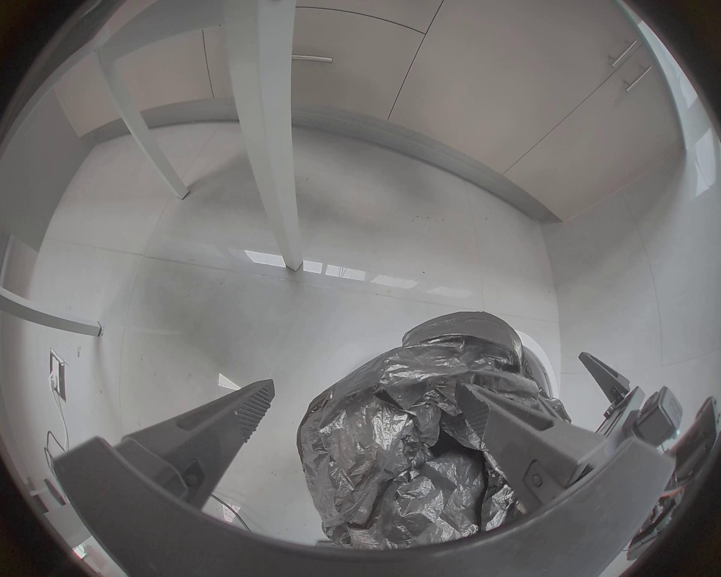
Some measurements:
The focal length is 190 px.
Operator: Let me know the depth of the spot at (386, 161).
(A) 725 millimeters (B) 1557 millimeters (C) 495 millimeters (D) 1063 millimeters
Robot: C
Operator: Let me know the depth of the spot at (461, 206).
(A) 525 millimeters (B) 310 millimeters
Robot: A
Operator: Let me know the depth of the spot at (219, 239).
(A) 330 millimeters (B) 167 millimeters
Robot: A
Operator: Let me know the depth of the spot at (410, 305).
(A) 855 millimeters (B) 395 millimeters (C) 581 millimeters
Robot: B
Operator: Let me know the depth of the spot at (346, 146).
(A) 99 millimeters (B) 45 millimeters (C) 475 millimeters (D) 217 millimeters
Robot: C
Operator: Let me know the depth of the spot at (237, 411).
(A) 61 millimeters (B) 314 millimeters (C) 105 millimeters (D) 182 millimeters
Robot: A
